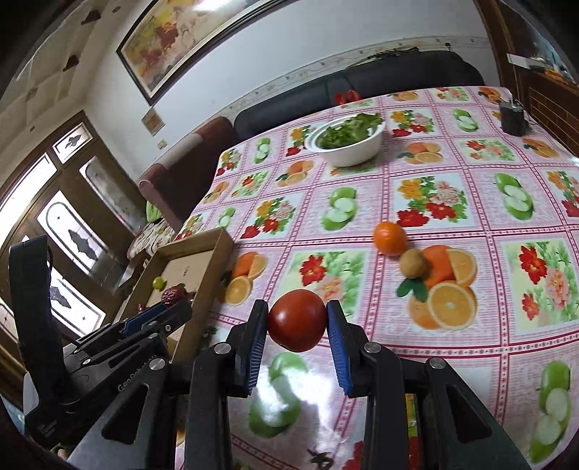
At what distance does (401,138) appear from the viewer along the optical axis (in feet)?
1.158

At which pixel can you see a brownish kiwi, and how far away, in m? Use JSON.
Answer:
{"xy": [412, 263], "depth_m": 0.176}

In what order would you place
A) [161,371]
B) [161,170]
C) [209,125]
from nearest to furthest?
[161,371] → [161,170] → [209,125]

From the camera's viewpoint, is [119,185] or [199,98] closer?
[199,98]

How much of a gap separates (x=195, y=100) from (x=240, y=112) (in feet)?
1.848

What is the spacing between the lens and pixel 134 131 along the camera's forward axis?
1987mm

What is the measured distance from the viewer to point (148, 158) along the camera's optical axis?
2.333m

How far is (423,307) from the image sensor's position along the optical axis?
16.4 centimetres

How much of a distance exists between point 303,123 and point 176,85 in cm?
198.3

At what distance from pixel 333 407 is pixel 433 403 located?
121 mm

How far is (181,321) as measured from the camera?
0.542ft

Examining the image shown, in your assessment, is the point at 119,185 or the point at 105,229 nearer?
the point at 105,229

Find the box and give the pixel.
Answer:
(213, 242)

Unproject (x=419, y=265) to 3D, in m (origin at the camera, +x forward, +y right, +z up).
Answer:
(0.173, 0.109, -0.014)

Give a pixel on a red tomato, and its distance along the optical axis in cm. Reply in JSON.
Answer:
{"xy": [296, 320], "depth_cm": 10.7}

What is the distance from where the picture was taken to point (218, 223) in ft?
1.441

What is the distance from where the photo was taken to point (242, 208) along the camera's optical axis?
1.417 feet

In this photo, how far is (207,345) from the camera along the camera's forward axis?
0.785 feet

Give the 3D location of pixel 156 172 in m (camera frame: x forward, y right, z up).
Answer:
(1.169, -0.894, 0.488)

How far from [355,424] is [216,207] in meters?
0.491
